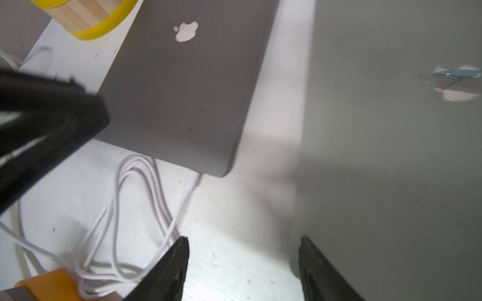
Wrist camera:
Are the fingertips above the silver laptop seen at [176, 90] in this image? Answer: no
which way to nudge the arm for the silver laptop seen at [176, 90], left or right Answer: left
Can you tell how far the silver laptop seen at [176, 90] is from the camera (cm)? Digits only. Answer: 19.4
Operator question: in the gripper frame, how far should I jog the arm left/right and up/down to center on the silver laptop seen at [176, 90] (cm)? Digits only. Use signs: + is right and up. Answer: [-7.5, 5.8]
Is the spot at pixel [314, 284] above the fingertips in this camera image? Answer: no
